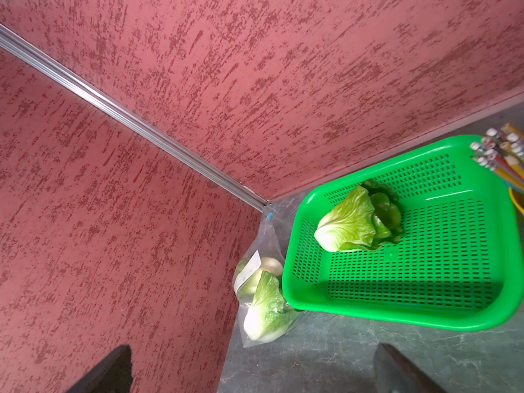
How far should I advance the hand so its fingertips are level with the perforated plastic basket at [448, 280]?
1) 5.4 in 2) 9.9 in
2
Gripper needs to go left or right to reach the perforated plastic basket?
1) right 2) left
1
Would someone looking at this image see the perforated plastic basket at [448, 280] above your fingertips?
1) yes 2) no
1
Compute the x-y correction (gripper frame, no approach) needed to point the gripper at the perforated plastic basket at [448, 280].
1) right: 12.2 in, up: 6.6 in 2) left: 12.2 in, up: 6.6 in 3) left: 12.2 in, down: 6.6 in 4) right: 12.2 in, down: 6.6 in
4
